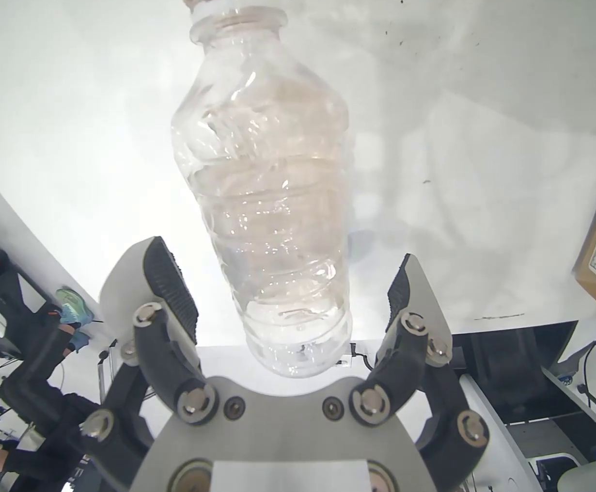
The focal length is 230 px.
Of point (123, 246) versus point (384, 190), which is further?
point (123, 246)

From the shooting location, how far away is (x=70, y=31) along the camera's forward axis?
0.308ft

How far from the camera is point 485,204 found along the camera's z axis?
130 mm

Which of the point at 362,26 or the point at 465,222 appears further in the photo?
the point at 465,222

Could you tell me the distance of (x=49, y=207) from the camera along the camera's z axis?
0.155 meters

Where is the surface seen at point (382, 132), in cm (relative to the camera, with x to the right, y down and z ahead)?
(4.1, -5.6, 11.4)

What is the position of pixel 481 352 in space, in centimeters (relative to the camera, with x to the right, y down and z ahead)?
(52.1, 30.1, 65.1)

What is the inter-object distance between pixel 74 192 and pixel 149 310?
13.7 cm

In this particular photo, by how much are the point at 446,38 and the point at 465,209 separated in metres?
0.084

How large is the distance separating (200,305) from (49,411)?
1475mm

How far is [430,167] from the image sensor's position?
0.399 ft

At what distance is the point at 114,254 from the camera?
17.7cm

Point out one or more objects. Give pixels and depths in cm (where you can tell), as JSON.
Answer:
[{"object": "table", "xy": [80, 108], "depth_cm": 11.5}, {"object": "clear plastic bottle", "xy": [265, 180]}, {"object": "box", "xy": [593, 259]}]

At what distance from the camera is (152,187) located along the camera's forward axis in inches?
5.53

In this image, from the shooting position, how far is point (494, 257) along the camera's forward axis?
149mm

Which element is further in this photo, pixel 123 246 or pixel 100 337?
pixel 100 337

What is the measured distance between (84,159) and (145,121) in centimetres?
5.5

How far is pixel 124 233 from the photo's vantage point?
16.4 centimetres
